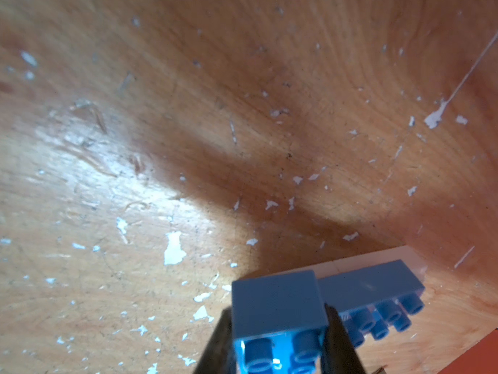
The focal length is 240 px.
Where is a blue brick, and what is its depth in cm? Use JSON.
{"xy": [279, 317], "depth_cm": 8.2}
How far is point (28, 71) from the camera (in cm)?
6.5
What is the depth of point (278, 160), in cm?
10.5
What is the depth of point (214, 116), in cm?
8.6
